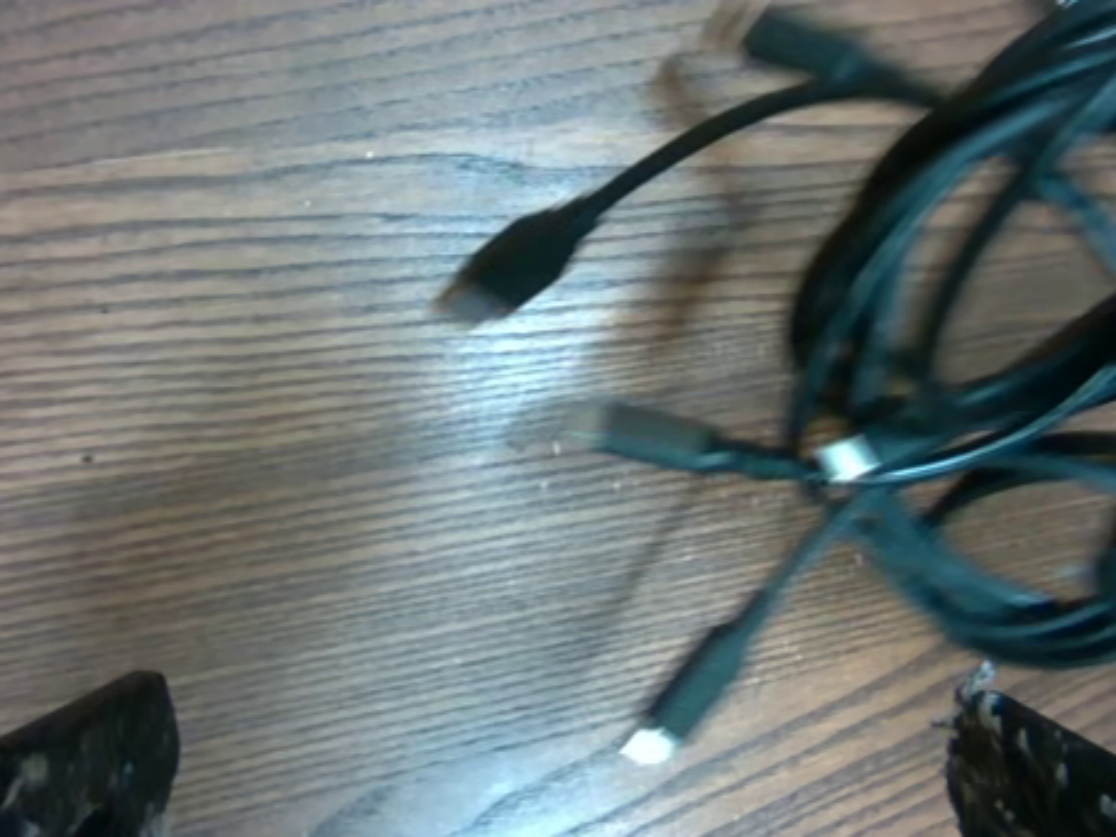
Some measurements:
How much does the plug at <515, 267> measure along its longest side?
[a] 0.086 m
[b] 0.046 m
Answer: b
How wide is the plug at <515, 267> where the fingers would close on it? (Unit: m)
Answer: 0.019 m
